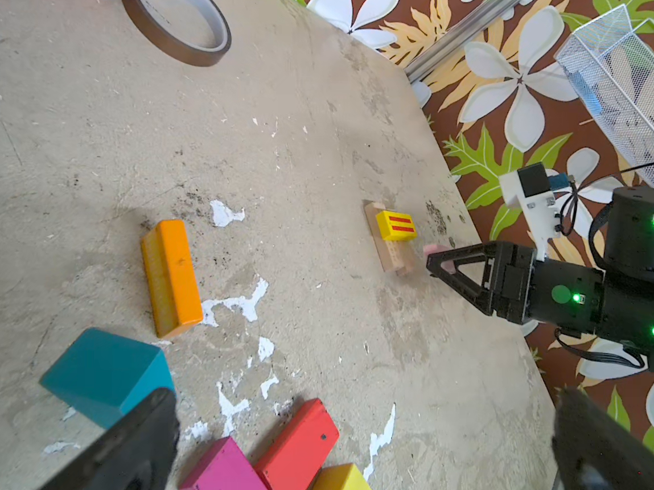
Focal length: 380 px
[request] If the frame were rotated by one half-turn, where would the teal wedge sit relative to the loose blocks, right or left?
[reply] Right.
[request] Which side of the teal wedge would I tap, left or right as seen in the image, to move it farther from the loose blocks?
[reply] Right.
